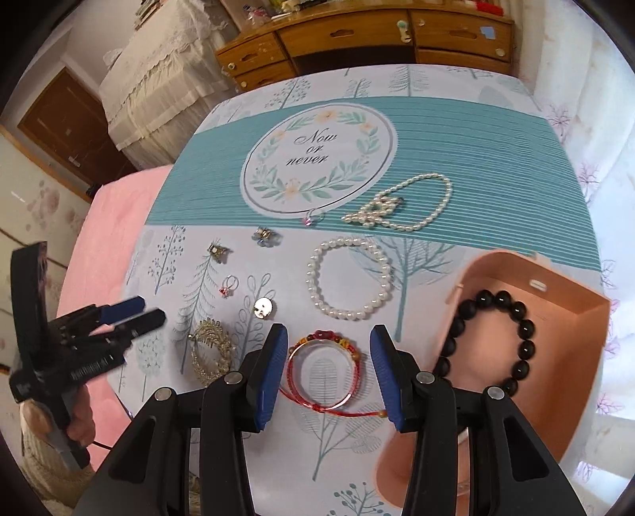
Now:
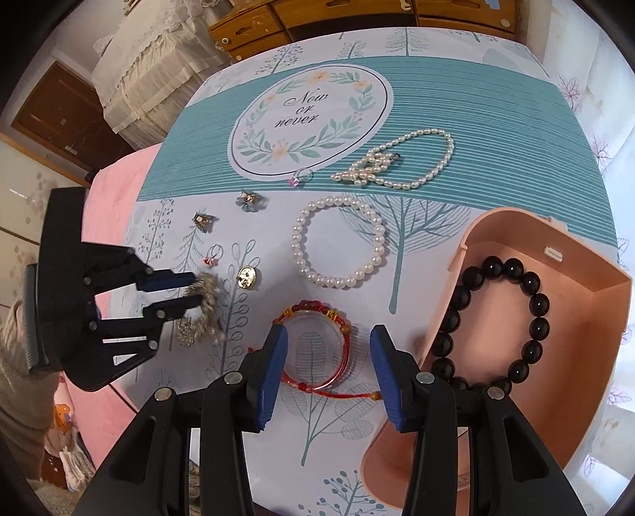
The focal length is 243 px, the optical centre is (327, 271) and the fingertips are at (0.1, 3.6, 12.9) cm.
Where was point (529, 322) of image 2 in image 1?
[517, 345]
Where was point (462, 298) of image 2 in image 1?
[458, 326]
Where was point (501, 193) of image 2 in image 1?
[492, 232]
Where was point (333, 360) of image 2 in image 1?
[345, 383]
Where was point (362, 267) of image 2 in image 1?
[370, 301]
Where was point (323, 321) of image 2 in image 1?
[335, 349]
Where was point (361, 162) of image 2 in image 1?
[369, 205]
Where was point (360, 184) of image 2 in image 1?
[368, 226]
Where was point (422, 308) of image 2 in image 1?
[423, 336]
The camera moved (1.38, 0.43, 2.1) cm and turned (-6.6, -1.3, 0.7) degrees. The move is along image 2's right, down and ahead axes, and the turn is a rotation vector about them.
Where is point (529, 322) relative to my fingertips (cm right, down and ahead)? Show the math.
Same point in image 1: (517, 345)
Lens distortion: too large to triangulate
Estimated depth ≈ 11.3 cm
Right of the camera ≈ 12.9 cm
Down from the camera ≈ 3.3 cm
From the fingertips = (right, down, depth) − fingertips = (12.9, 3.3, 11.3) − (0.1, 3.6, 12.9) = (12.8, -0.3, -1.6) cm
Between the fingers? no
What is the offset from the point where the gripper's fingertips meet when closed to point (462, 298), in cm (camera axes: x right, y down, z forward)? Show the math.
Same point in image 1: (458, 326)
Lens distortion: too large to triangulate
Estimated depth ≈ 12.4 cm
Right of the camera ≈ 7.8 cm
Down from the camera ≈ 1.5 cm
From the fingertips = (right, down, depth) − fingertips = (7.8, 1.5, 12.4) − (0.1, 3.6, 12.9) = (7.7, -2.1, -0.5) cm
Between the fingers? no
